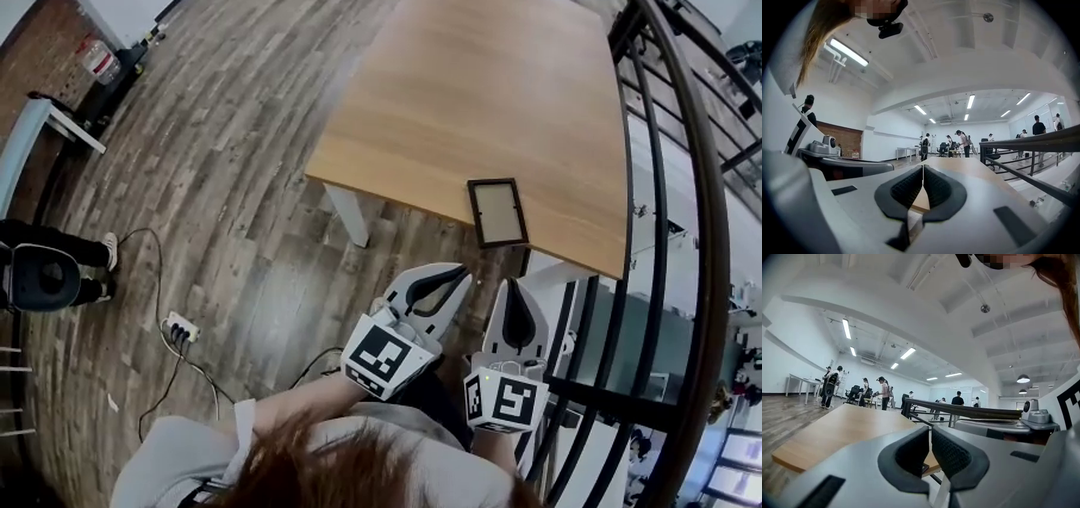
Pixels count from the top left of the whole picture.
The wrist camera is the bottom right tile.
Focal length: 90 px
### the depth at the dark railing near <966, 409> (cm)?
Close to 58.3 cm.

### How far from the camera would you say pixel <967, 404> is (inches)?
Approximately 191.2 in.

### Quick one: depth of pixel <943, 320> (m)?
Approximately 2.220 m.

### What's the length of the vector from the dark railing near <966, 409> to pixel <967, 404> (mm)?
Approximately 5112 mm.

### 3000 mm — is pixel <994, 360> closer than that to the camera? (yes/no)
No

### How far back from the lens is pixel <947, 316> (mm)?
Pixel <947, 316> sits about 2340 mm away.

